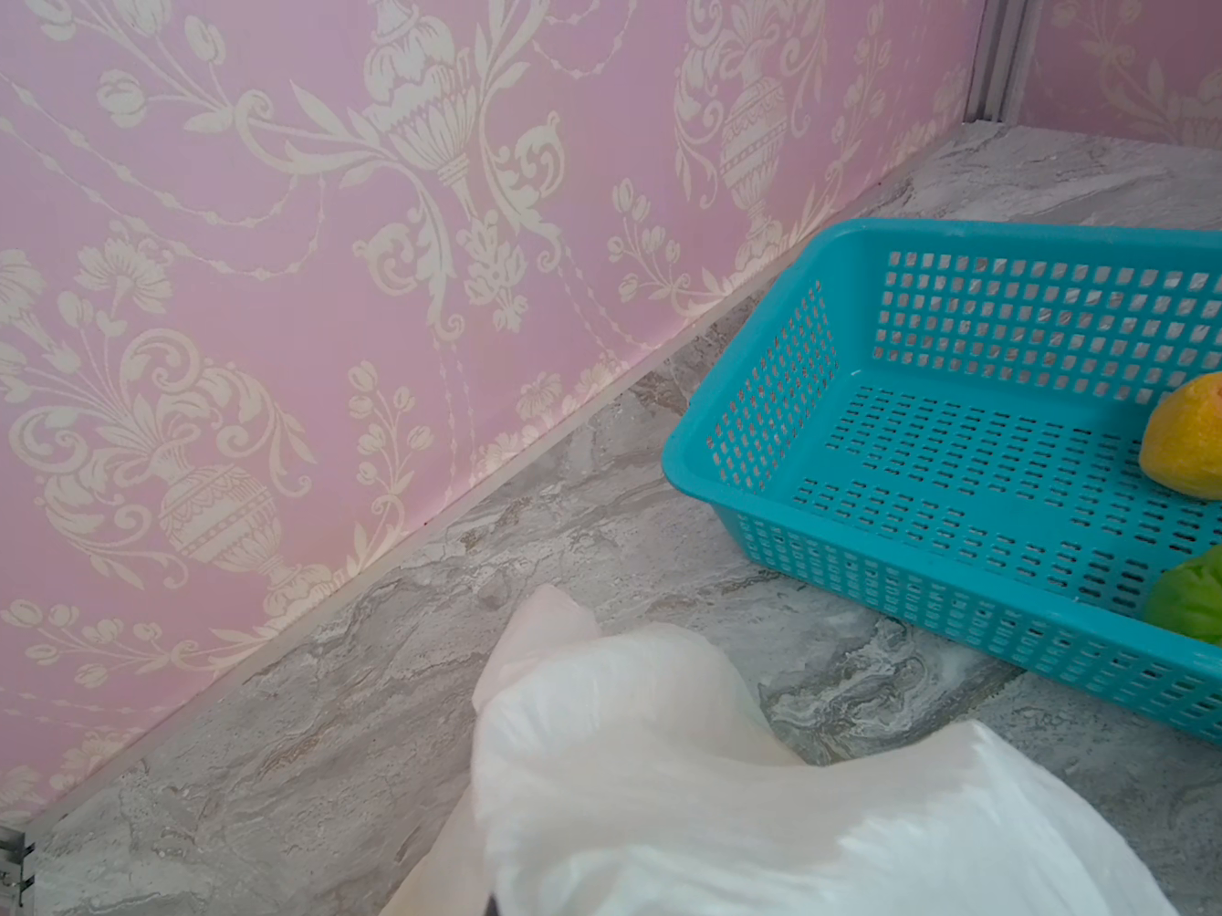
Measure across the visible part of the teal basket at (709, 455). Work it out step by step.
True span ≈ 27.4 cm
Opposite edges: (1037, 673), (1056, 227)
Span in the image = √((1056 - 1037)² + (673 - 227)²) = 446 px
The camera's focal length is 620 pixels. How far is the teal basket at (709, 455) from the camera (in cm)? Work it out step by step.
Distance from the camera = focal length · true span / span in the image = 620 · 27.4 / 446 = 38.1 cm
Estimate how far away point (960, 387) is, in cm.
48.1
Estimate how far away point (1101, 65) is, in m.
0.625
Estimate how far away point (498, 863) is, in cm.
7.6
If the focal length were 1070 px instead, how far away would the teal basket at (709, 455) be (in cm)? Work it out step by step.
Distance from the camera = focal length · true span / span in the image = 1070 · 27.4 / 446 = 65.7 cm
